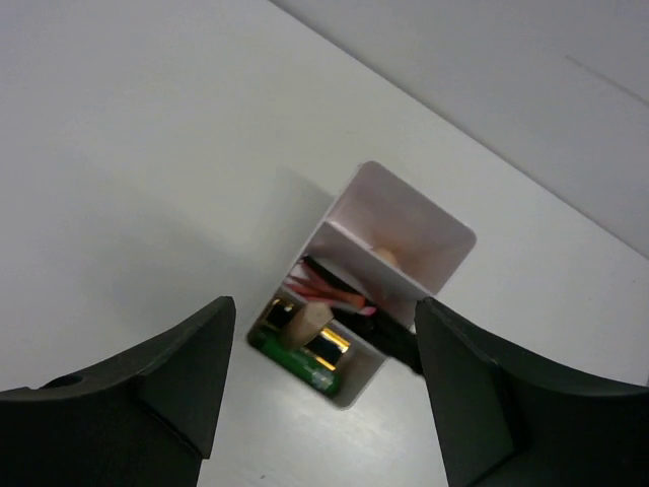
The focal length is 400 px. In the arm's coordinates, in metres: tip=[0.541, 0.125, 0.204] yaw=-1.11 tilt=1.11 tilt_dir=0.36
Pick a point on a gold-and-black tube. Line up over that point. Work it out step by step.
Gold-and-black tube: pixel (327, 345)
Where the gripper would land: (289, 326)
Error right in the picture ≈ 0.037 m
Error up in the picture ≈ -0.013 m
Picture right, in the arm's axes = (cos(yaw), sin(yaw)) = (cos(-1.11), sin(-1.11)) = (0.445, -0.896)
Picture up, in the arm's axes = (-sin(yaw), cos(yaw)) = (0.896, 0.445)
Move = error right · picture right + error up · picture up = 0.037 · (0.445, -0.896) + (-0.013) · (0.896, 0.445) = (0.005, -0.039) m
New position = tip + move = (0.541, 0.125) + (0.005, -0.039) = (0.546, 0.086) m
Distance to move = √(0.005² + (-0.039)²) = 0.039 m
Lined up already (within 0.02 m)? 0.039 ≥ 0.02, so no
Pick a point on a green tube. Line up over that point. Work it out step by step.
Green tube: pixel (304, 367)
Where the gripper would land: (289, 326)
Error right in the picture ≈ 0.016 m
Error up in the picture ≈ -0.030 m
Picture right, in the arm's axes = (cos(yaw), sin(yaw)) = (cos(-1.11), sin(-1.11)) = (0.445, -0.896)
Picture up, in the arm's axes = (-sin(yaw), cos(yaw)) = (0.896, 0.445)
Move = error right · picture right + error up · picture up = 0.016 · (0.445, -0.896) + (-0.030) · (0.896, 0.445) = (-0.020, -0.028) m
New position = tip + move = (0.541, 0.125) + (-0.020, -0.028) = (0.521, 0.097) m
Distance to move = √((-0.020)² + (-0.028)²) = 0.034 m
Lined up already (within 0.02 m)? 0.034 ≥ 0.02, so no
